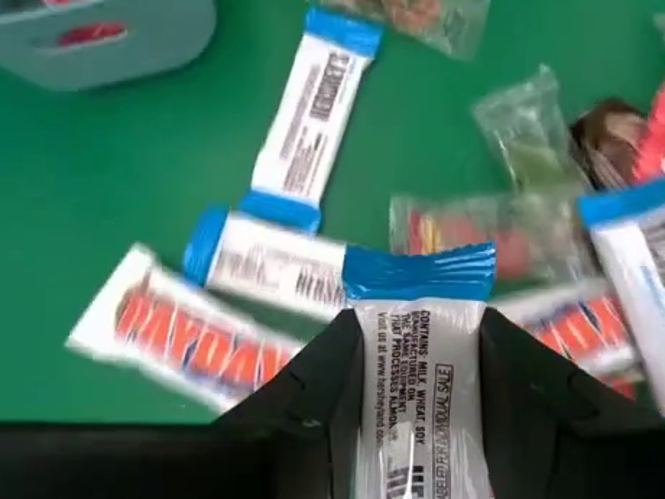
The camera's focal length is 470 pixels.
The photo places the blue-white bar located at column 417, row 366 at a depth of 8.9cm.
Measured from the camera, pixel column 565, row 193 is 17.7cm away.
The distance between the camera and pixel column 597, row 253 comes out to 16.5cm.
